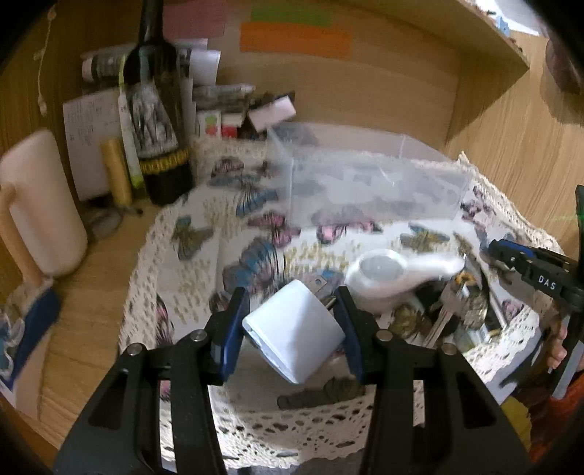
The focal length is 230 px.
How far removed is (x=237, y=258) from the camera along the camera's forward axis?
0.598 ft

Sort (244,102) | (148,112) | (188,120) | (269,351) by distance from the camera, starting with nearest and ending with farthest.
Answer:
(269,351) → (148,112) → (188,120) → (244,102)

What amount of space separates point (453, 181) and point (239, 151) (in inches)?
11.75

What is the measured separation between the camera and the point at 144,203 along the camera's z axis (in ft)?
0.840

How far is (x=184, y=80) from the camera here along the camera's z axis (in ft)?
0.689

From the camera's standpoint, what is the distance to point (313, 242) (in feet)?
0.676

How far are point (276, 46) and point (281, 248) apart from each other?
36.8 centimetres

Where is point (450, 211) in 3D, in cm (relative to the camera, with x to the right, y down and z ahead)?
(22.3, -3.4, 25.6)

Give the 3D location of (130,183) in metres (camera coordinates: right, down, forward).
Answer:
(-0.231, -0.074, 0.253)

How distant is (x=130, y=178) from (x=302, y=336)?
0.314 meters

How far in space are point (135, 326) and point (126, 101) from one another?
26.3cm

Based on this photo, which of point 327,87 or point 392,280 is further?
point 327,87

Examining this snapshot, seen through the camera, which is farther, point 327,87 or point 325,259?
point 327,87

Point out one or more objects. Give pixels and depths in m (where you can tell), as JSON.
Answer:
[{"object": "pale mug", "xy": [40, 205]}, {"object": "dark wine bottle", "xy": [157, 110], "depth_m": 0.183}, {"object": "white plug adapter", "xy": [294, 331], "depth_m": 0.084}, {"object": "clear plastic box", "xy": [365, 183]}, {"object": "butterfly cloth", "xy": [219, 256], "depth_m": 0.182}, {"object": "yellow roll", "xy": [117, 172], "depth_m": 0.227}]

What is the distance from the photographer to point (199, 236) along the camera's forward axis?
201 millimetres

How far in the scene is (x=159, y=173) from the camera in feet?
0.746

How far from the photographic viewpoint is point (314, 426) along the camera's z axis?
8.6cm

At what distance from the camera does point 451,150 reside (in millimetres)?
450
